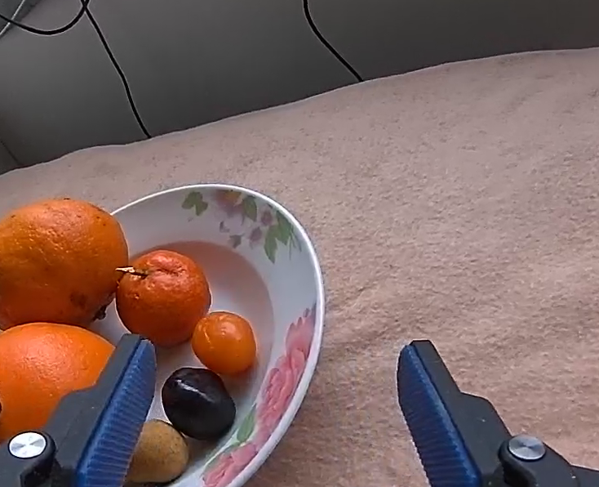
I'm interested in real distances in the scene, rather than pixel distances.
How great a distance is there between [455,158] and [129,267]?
0.16 m

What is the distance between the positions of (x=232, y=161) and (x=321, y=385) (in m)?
0.17

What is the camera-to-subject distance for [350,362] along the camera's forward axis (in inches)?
7.21

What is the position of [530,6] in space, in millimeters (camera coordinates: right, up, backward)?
(203, 201, -368)

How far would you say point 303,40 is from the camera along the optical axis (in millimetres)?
428

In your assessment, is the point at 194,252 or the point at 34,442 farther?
the point at 194,252

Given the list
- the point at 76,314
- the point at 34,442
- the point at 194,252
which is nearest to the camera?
the point at 34,442

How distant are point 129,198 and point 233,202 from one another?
0.411 feet

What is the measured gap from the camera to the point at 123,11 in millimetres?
431

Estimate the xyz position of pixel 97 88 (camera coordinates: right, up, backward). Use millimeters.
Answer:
(-222, 170, -505)

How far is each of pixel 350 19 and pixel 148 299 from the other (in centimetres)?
32.2

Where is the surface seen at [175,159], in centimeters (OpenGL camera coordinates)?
(-8.4, 5.6, -32.9)

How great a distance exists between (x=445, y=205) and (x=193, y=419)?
0.460 feet

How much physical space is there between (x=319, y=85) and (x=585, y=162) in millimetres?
299

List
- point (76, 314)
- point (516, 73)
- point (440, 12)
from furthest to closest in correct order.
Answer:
point (440, 12) → point (516, 73) → point (76, 314)

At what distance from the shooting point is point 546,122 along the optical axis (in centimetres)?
23.3

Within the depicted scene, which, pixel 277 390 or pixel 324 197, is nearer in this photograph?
pixel 277 390

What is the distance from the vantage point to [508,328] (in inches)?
6.66

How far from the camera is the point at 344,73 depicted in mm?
446

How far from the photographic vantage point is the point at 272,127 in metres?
0.32

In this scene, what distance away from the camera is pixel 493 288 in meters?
0.18

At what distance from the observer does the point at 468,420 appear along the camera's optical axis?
0.09 m

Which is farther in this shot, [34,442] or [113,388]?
[113,388]
